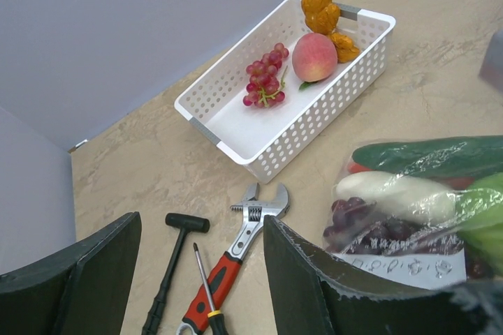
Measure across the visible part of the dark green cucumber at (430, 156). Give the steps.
Actual size: about 3.9 cm
Edge pixels: (430, 140), (431, 176)
Apparent size = sqrt((431 - 430)^2 + (176 - 140)^2) = 36 px
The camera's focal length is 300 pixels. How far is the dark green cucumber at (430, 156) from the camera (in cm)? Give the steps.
Distance from the camera = focal length * actual size / apparent size = 300 * 3.9 / 36 = 32.5 cm
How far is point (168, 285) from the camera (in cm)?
43.5
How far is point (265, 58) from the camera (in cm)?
53.6
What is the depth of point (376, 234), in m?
0.297
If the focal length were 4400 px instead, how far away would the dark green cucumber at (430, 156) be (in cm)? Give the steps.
Distance from the camera = focal length * actual size / apparent size = 4400 * 3.9 / 36 = 476.7 cm
